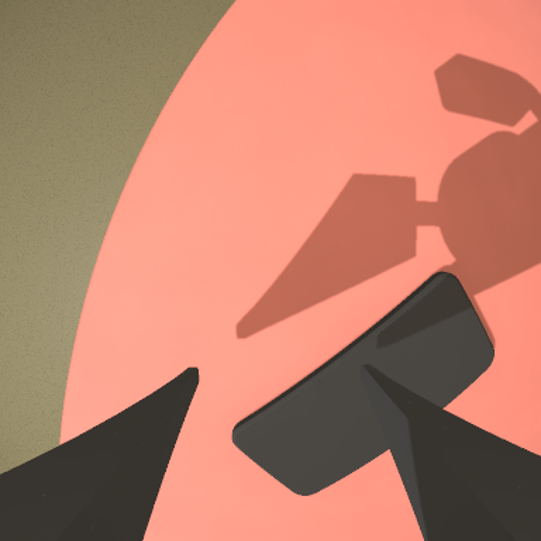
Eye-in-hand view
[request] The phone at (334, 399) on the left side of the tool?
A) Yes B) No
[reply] B)
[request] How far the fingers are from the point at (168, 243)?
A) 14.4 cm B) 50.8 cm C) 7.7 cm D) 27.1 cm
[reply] C)
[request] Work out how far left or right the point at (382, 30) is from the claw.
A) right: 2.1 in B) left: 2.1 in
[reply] A)
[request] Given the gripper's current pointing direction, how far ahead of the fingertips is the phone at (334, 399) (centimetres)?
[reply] 1.5 cm
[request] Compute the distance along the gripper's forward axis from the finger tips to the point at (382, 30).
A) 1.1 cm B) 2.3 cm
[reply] B)
